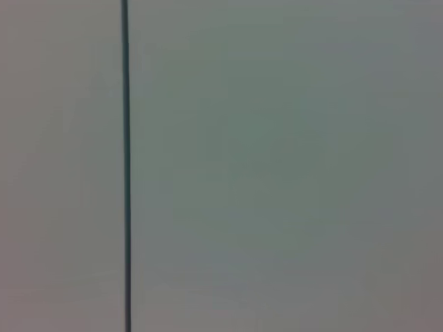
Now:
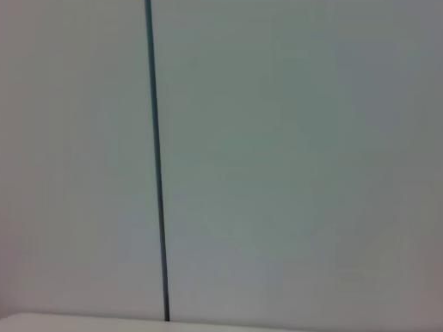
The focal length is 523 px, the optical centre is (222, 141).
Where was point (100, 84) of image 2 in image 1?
[73, 272]
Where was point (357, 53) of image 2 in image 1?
[332, 250]
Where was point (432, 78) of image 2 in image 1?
[408, 278]
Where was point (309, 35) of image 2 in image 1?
[283, 230]
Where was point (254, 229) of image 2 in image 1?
out of view
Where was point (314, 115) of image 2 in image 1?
[291, 311]
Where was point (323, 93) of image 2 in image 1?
[300, 288]
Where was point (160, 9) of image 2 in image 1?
[139, 201]
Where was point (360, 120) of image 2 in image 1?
[339, 319]
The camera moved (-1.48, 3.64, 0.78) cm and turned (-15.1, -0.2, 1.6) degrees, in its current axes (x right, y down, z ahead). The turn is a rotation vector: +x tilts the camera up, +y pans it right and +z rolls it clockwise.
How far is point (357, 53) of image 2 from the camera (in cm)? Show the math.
In image 1: (332, 250)
Lens distortion: small
With the camera's turn undone = (332, 250) rotated by (15.1, 0.2, -1.6) degrees = (333, 108)
Shift in y = 108 - 53 = 55 px
Pixels from centre = 108 - 141 = -33 px
Depth = (focal length · move down - pixels from centre · move ahead) / shift = (523 · 3.64 - (-33) · 0.78) / 55 = (1903.72 - (-25.74)) / 55 = 1929.46 / 55 = 35.1 cm
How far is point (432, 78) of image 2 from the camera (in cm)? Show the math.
In image 1: (408, 278)
Lens distortion: small
With the camera's turn undone = (408, 278) rotated by (15.1, 0.2, -1.6) degrees = (406, 132)
Shift in y = 132 - 78 = 54 px
Pixels from centre = 132 - 141 = -9 px
Depth = (focal length · move down - pixels from centre · move ahead) / shift = (523 · 3.64 - (-9) · 0.78) / 54 = (1903.72 - (-7.02)) / 54 = 1910.74 / 54 = 35.4 cm
